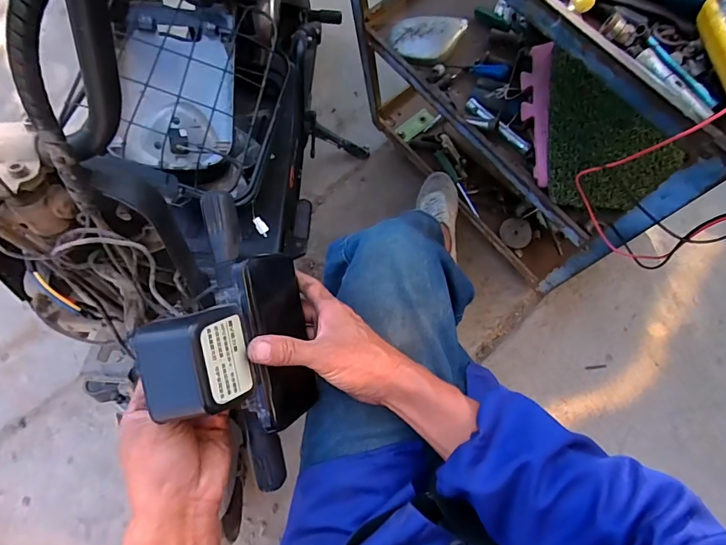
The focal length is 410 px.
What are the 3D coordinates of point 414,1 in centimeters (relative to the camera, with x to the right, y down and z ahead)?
(10.3, -53.1, 80.6)

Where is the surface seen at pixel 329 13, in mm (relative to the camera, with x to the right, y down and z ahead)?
(-77, -637, 1031)

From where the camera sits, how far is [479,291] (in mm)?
1025

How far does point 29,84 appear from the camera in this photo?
28.2 cm

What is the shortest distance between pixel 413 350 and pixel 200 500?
218 mm

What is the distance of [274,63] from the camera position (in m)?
0.800

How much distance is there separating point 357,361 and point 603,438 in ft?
2.705

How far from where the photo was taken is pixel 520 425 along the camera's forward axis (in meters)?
0.324

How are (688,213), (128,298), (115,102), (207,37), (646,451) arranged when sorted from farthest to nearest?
(688,213) → (646,451) → (207,37) → (128,298) → (115,102)

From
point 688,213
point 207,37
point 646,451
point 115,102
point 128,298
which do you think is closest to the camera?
point 115,102

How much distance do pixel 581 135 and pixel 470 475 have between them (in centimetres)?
57.2

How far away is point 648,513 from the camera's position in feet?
0.899

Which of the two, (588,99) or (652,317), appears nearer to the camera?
(588,99)

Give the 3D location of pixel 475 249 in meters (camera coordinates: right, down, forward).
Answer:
(0.288, -0.059, 1.026)

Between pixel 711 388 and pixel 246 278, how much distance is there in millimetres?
1078

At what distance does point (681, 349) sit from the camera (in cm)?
91.1

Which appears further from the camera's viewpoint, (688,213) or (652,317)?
(688,213)

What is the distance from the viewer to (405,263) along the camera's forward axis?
43.2 centimetres

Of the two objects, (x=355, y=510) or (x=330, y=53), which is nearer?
(x=355, y=510)

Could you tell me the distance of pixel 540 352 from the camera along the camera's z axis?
3.122 feet

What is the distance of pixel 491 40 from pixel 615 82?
1.425 feet

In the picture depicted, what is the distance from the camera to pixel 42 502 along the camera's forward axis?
1054 millimetres

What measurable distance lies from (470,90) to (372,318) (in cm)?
53.8
